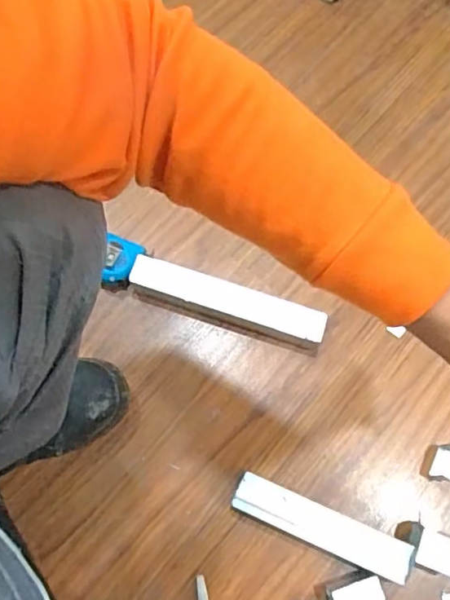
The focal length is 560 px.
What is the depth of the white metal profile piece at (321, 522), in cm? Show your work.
Endpoints: (236, 488), (410, 567)
True span ≈ 20.7 cm
Apparent span = sqrt((410 - 236)^2 + (567 - 488)^2) = 191 px
Distance = focal length * true span / apparent span = 560 * 20.7 / 191 = 60.7 cm
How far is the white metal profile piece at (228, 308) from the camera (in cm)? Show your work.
Endpoints: (130, 271), (324, 334)
True span ≈ 25.2 cm
Apparent span = sqrt((324 - 130)^2 + (334 - 271)^2) = 204 px
Distance = focal length * true span / apparent span = 560 * 25.2 / 204 = 69.2 cm
